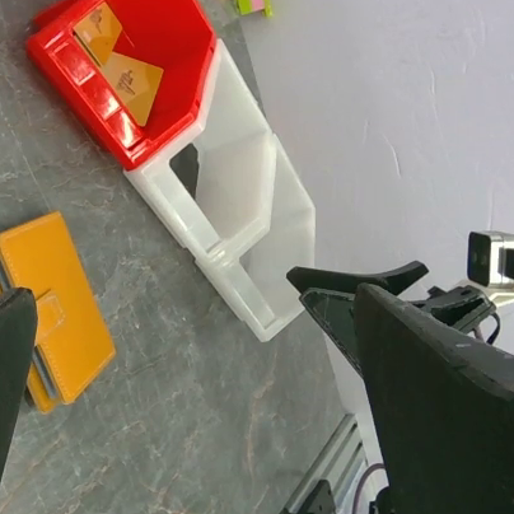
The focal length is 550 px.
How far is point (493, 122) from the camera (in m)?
0.754
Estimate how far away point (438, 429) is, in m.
0.096
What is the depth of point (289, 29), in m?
0.886
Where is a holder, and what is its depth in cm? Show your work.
Position in the image: (52, 305)
Edges: (13, 228), (81, 393)
Size in the image = √((81 − 13)² + (393 − 228)²) = 178 px
Actual size ≈ 10.4 cm
Depth = focal length × actual size ÷ size in the image = 550 × 10.4 ÷ 178 = 32.1 cm
